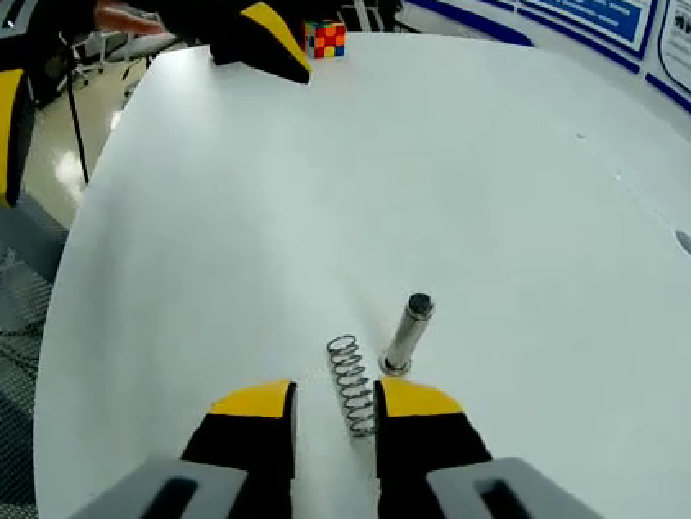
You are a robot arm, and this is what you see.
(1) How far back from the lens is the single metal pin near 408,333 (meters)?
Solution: approximately 0.139 meters
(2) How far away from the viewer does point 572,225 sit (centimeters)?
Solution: approximately 25.6 centimeters
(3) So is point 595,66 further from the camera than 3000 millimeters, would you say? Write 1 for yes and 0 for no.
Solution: 0
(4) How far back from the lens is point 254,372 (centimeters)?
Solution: approximately 16.8 centimeters
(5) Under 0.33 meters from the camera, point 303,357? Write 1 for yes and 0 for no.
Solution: 1
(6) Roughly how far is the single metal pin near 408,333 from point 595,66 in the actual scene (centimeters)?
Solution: approximately 251.6 centimeters
